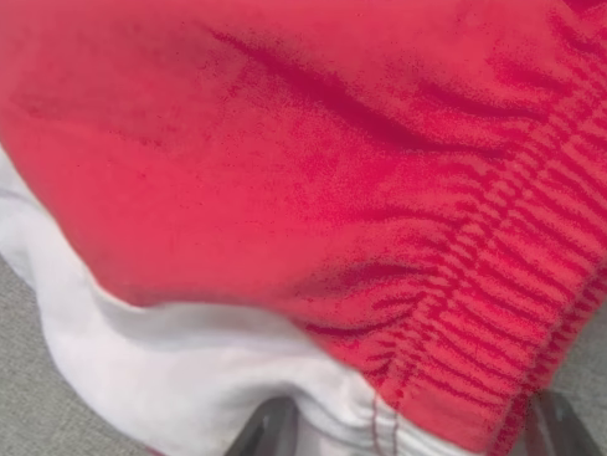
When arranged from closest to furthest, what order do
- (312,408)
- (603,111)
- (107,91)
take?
(603,111)
(312,408)
(107,91)

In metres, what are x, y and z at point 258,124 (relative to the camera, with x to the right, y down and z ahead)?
(-0.007, -0.016, 0.104)

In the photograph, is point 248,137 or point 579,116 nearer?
point 579,116

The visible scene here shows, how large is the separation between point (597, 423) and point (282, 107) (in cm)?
7.5

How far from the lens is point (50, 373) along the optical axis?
16.1 cm

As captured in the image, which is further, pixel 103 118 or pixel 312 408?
pixel 103 118

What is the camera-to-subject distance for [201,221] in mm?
105

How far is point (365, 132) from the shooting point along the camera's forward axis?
0.093 m

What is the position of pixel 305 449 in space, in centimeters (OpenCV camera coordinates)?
(0.0, 3.8, 10.2)

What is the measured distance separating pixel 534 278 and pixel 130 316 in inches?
3.03

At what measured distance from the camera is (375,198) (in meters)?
0.089

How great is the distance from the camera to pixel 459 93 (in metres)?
0.083

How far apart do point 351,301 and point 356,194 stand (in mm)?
16

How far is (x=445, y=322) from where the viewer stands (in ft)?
0.265

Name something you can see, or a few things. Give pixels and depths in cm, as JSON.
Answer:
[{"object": "garment", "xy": [355, 73], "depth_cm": 9.1}]

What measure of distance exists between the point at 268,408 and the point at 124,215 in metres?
0.042

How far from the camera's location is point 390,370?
8.5cm

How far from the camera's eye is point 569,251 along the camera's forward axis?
7.7cm
